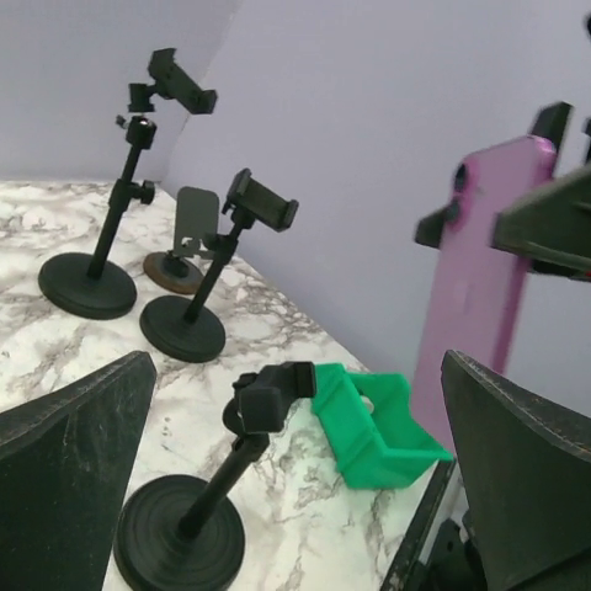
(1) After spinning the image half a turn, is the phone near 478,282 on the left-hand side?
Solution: yes
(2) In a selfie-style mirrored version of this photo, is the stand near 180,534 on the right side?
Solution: yes
